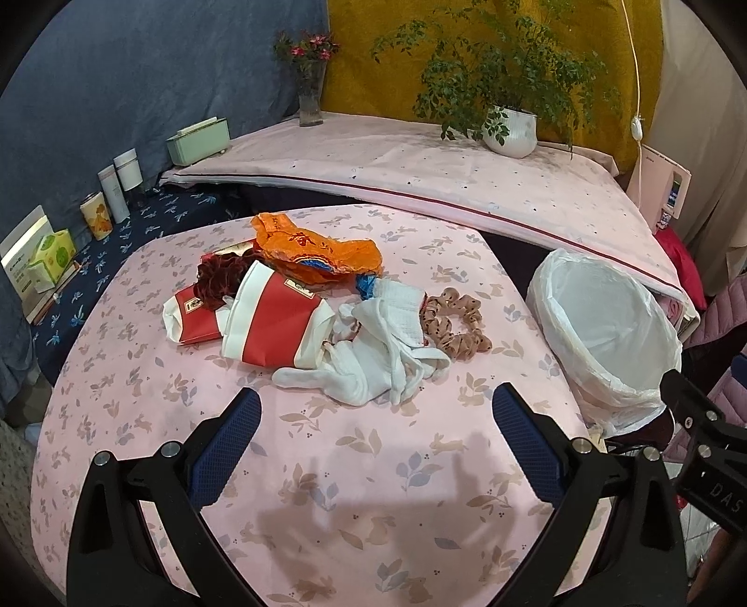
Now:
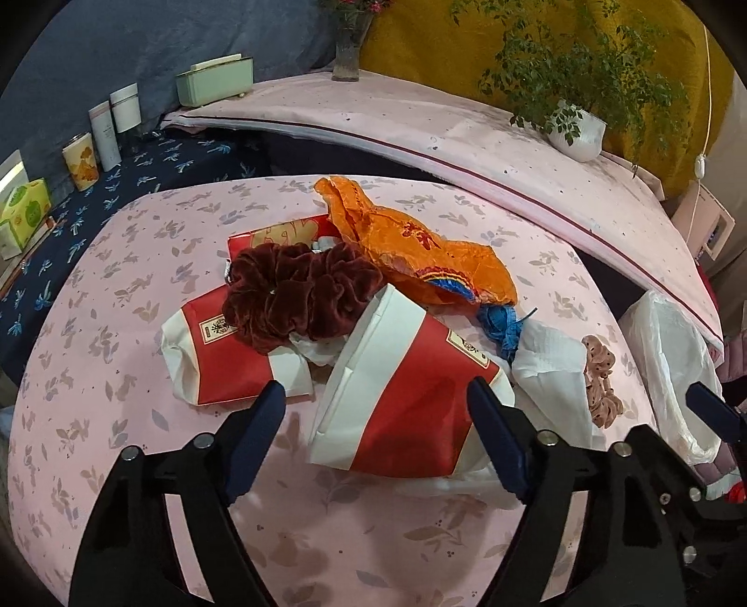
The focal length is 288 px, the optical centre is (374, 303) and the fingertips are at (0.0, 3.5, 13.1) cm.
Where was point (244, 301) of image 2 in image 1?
[201, 282]
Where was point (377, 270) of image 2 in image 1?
[265, 259]
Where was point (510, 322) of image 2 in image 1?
[369, 285]
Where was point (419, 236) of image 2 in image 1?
[300, 239]
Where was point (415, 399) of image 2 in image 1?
[270, 317]
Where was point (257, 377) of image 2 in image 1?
[211, 325]
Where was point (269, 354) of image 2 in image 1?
[216, 310]
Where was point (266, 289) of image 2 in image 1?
[212, 275]
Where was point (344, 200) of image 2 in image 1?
[266, 227]
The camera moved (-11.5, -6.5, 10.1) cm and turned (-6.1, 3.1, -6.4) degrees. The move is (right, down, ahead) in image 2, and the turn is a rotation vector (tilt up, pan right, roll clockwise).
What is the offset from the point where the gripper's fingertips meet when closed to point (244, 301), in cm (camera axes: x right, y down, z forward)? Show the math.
Same point in image 1: (201, 282)
Lens distortion: too large to triangulate
Depth by eye ~ 13.6 cm
Right of the camera ~ -6.6 cm
Down from the camera ~ -0.1 cm
From the fingertips = (right, down, depth) - fingertips = (-6.6, -0.1, 13.6) - (0.0, 3.5, 13.1) = (-6.6, -3.6, 0.5) cm
Between the fingers? no
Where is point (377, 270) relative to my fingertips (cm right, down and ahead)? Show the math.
Same point in image 1: (265, 259)
Lens distortion: too large to triangulate
Depth by eye ~ 14.7 cm
Right of the camera = (x - centre x) * depth / focal length = (377 - 374) * 14.7 / 288 = 0.2 cm
Down from the camera = (y - centre y) * depth / focal length = (270 - 303) * 14.7 / 288 = -1.7 cm
From the fingertips = (right, down, depth) - fingertips = (0.2, -1.7, 14.7) - (0.0, 3.5, 13.1) = (0.2, -5.2, 1.6) cm
Between the fingers? no
